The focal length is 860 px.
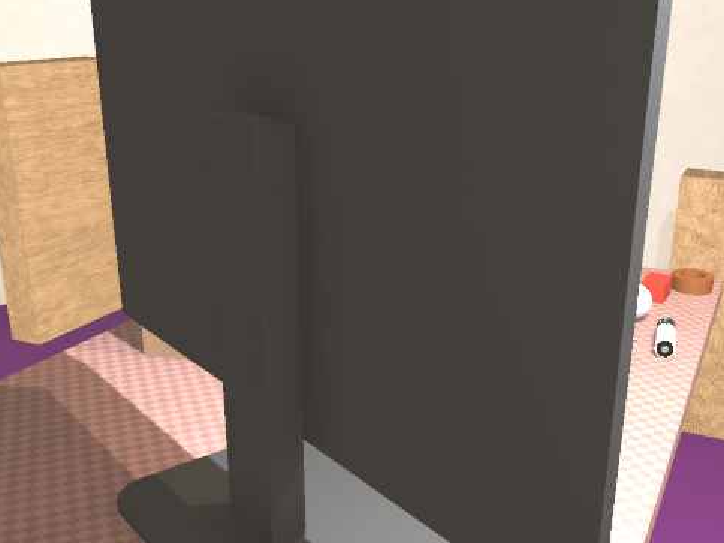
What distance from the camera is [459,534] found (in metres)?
0.436

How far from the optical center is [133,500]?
0.617 m

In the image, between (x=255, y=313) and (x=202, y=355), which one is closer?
(x=255, y=313)

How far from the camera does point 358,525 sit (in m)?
0.580

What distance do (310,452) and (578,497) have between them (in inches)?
13.51

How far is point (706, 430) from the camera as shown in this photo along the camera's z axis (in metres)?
2.495

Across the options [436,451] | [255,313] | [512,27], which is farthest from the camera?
[255,313]

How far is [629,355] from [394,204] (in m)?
0.148

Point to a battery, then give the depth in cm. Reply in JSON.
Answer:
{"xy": [664, 337], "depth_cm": 86.6}

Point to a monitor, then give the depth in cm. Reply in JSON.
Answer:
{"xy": [385, 259], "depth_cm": 44.5}

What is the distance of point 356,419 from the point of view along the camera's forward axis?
49.6 centimetres

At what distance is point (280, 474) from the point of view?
1.790 ft

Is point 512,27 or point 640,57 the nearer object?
point 640,57

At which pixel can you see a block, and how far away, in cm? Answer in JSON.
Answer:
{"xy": [658, 286], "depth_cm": 101.8}

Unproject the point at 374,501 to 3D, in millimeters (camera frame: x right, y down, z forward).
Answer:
(9, 163, 607)

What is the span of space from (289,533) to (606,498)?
0.270 m

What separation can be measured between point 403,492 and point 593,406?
6.30 inches

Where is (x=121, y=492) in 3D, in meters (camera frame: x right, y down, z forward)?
(-0.169, 0.157, 0.627)

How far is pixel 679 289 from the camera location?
1.061 metres

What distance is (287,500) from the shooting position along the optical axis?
0.555 metres
